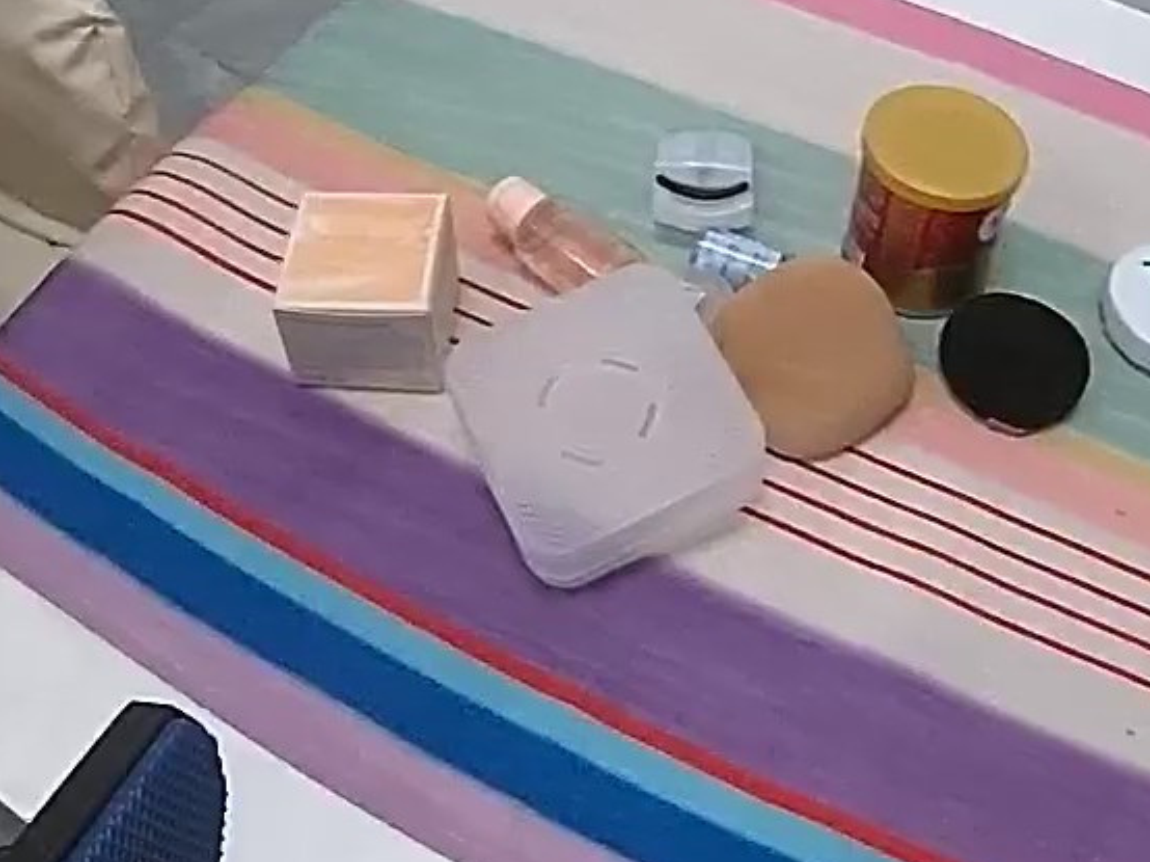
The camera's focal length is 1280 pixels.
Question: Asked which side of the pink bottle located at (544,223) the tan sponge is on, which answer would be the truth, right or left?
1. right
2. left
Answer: 1

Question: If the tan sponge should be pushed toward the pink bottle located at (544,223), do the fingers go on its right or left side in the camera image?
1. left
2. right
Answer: 2

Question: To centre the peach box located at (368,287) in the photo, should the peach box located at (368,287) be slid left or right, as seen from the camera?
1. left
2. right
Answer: 2

